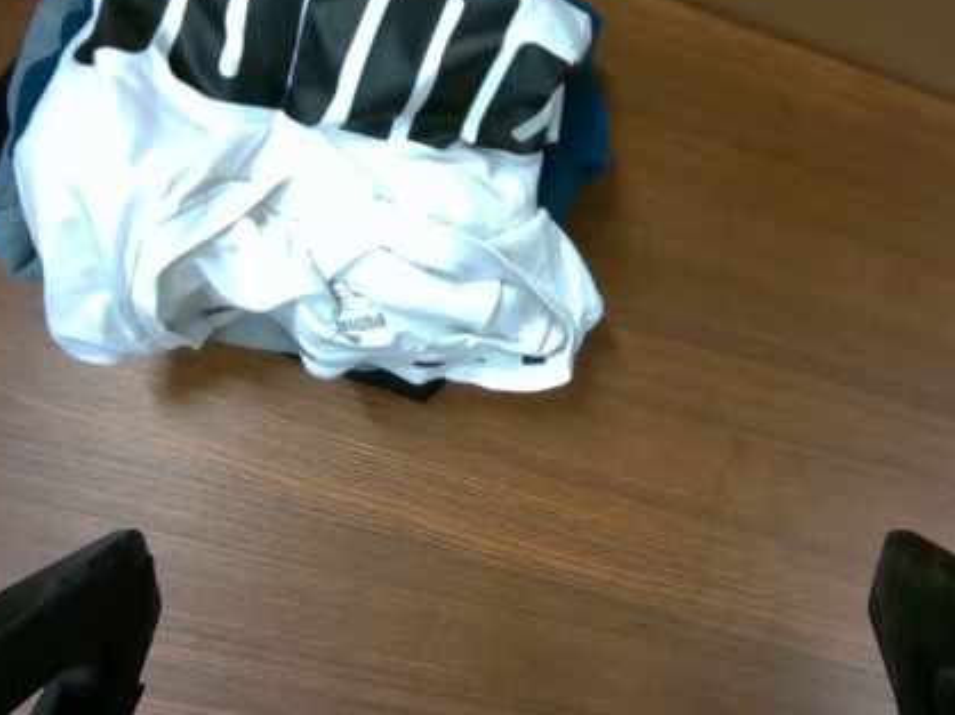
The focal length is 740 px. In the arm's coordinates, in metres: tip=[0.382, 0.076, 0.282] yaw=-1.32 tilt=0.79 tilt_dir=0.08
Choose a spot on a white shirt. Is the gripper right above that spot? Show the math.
White shirt: at (314, 236)
Going straight down, the gripper lands at: (417, 555)
Offset right in the image ≈ -0.052 m
Offset up in the image ≈ 0.123 m
Image right, in the arm's axes = (cos(yaw), sin(yaw)) = (cos(-1.32), sin(-1.32)) = (0.248, -0.969)
Image up, in the arm's axes = (-sin(yaw), cos(yaw)) = (0.969, 0.248)
Move = offset right × image right + offset up × image up = -0.052 × (0.248, -0.969) + 0.123 × (0.969, 0.248) = (0.106, 0.081) m
Goal = tip + move = (0.382, 0.076) + (0.106, 0.081) = (0.488, 0.157) m
Distance to move = √(0.106² + 0.081²) = 0.133 m
Lined up (within 0.02 m)? 0.133 ≥ 0.02, so no
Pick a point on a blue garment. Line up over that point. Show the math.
Blue garment: at (572, 122)
Going straight down, the gripper lands at: (417, 555)
Offset right in the image ≈ 0.061 m
Offset up in the image ≈ 0.202 m
Image right, in the arm's axes = (cos(yaw), sin(yaw)) = (cos(-1.32), sin(-1.32)) = (0.248, -0.969)
Image up, in the arm's axes = (-sin(yaw), cos(yaw)) = (0.969, 0.248)
Move = offset right × image right + offset up × image up = 0.061 × (0.248, -0.969) + 0.202 × (0.969, 0.248) = (0.211, -0.009) m
Goal = tip + move = (0.382, 0.076) + (0.211, -0.009) = (0.593, 0.067) m
Distance to move = √(0.211² + (-0.009)²) = 0.211 m
Lined up already (within 0.02 m)? 0.211 ≥ 0.02, so no
